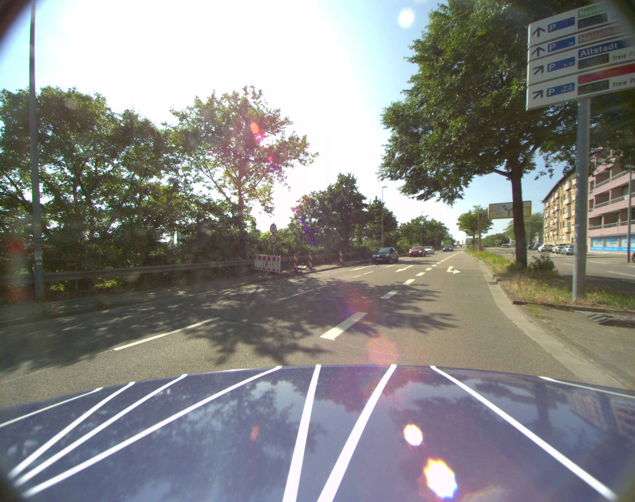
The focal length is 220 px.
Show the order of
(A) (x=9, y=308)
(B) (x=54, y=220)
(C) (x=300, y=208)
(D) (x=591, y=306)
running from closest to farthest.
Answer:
1. (D) (x=591, y=306)
2. (A) (x=9, y=308)
3. (B) (x=54, y=220)
4. (C) (x=300, y=208)

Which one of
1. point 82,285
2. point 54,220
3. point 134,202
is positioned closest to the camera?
point 82,285

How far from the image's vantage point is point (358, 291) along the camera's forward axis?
28.8ft

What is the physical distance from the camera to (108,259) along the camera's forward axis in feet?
28.3

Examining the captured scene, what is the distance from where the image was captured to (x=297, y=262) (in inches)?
670

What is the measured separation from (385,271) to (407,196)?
5037 mm

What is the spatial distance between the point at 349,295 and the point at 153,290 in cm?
768

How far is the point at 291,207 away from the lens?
25.8m

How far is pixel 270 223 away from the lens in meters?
19.6

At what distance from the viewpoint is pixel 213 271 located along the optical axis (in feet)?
38.7

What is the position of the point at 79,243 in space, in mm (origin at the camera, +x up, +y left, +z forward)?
(350, 8589, 7987)

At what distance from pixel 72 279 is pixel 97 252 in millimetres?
1225

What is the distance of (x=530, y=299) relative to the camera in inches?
233

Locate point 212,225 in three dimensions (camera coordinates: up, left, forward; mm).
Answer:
(1485, 5655, 11809)

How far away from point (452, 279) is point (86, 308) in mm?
13838

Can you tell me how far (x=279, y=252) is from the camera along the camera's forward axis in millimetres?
16316

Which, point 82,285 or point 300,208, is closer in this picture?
point 82,285

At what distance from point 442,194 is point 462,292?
7.96 meters

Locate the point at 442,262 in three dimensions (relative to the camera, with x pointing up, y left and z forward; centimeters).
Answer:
(-84, -1195, 2151)

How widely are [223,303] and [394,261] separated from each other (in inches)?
683

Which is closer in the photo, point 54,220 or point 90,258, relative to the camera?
point 90,258

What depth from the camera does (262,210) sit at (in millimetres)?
17435

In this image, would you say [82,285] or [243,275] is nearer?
[82,285]
